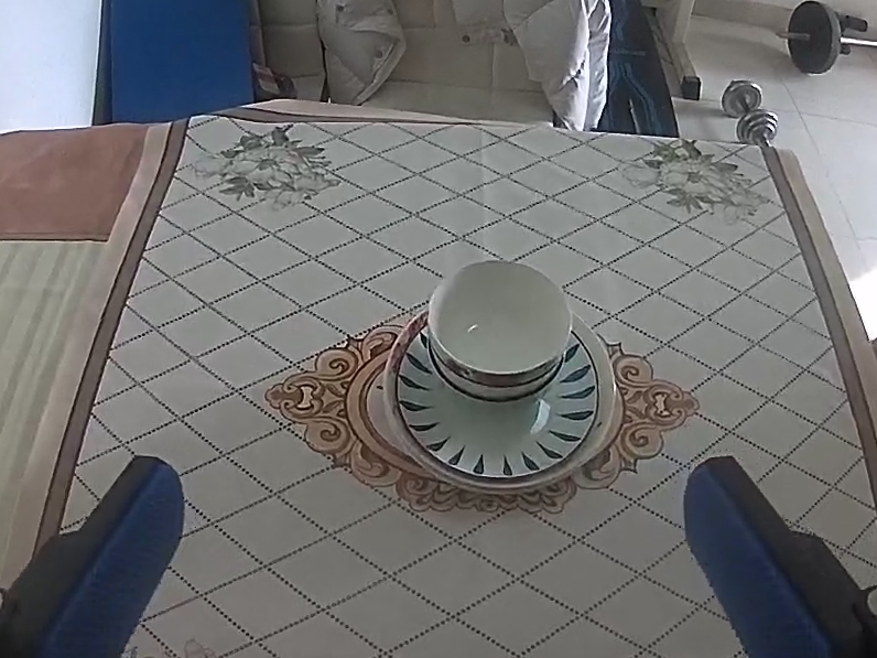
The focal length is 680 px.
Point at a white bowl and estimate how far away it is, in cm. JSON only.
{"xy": [495, 321], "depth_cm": 53.8}
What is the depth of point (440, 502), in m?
0.563
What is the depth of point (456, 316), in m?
0.539
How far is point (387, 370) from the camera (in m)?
0.596
